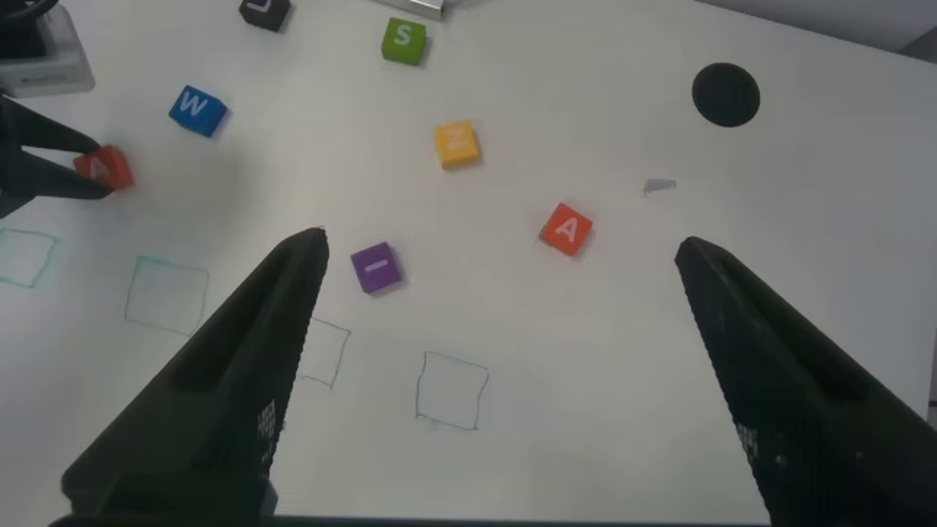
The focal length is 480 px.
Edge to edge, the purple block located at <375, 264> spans 2.9 centimeters.
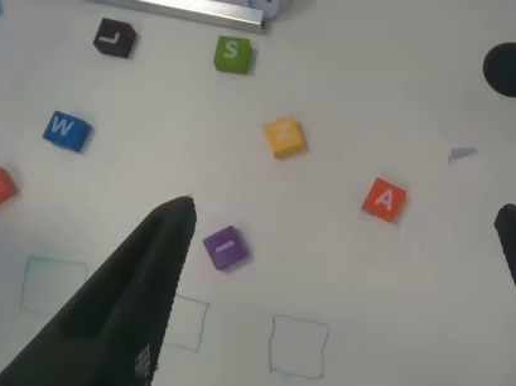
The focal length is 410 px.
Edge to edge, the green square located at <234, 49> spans 3.4 centimeters.
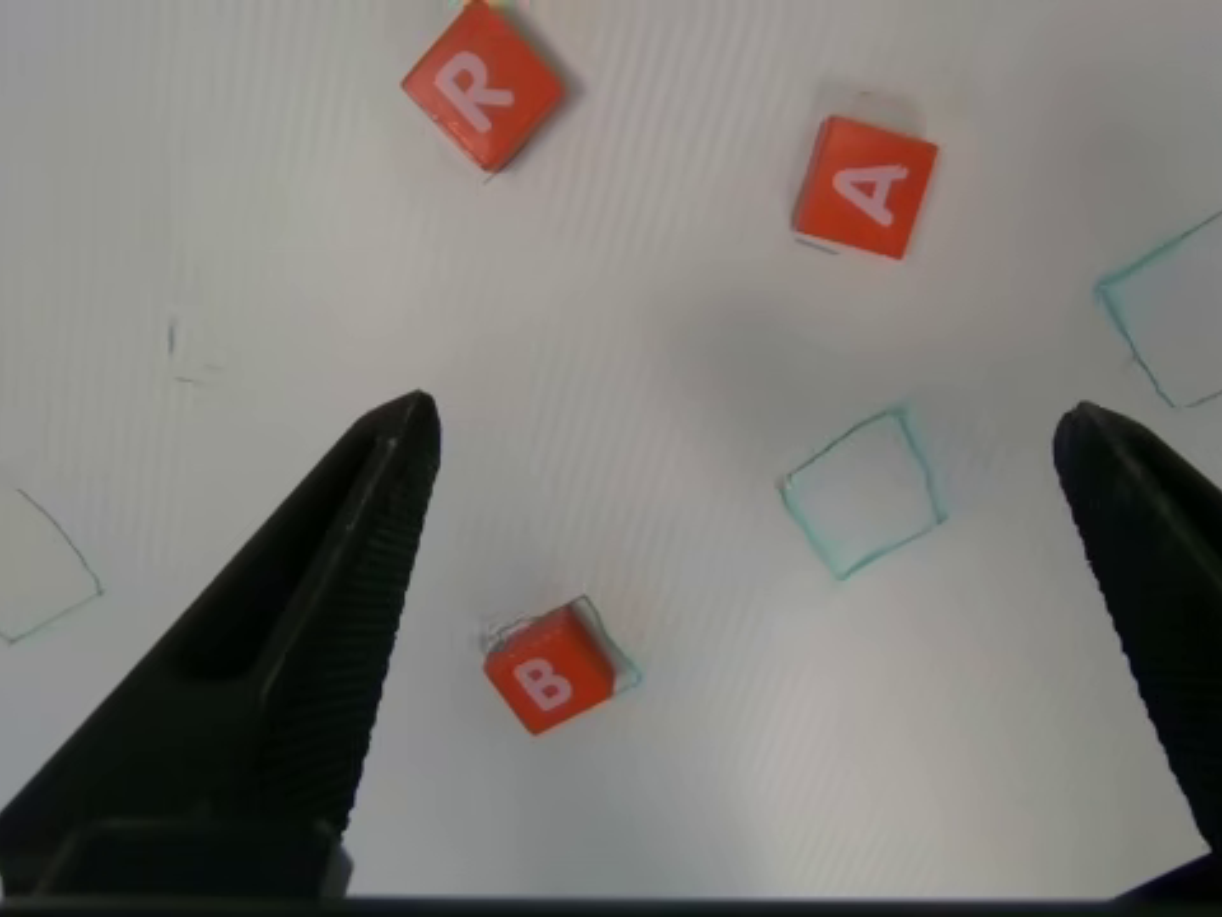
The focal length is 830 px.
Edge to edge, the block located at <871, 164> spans 3.0 centimeters.
